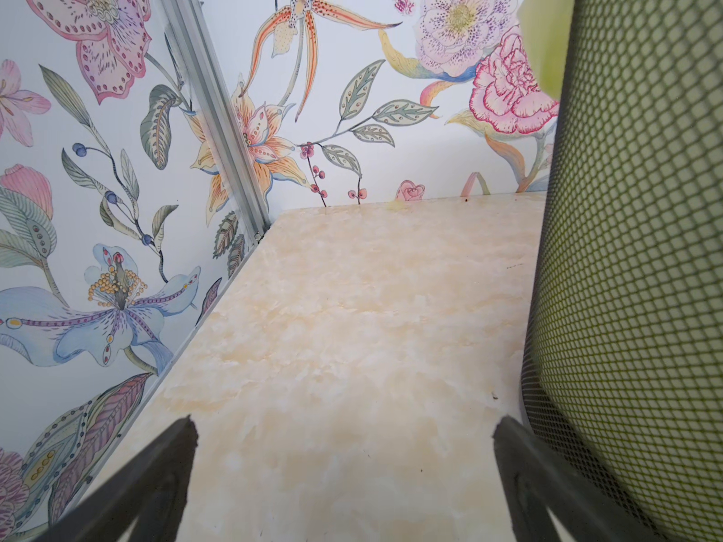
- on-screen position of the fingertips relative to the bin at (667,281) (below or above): below
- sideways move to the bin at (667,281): 0.109 metres to the right
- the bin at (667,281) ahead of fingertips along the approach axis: 0.027 metres
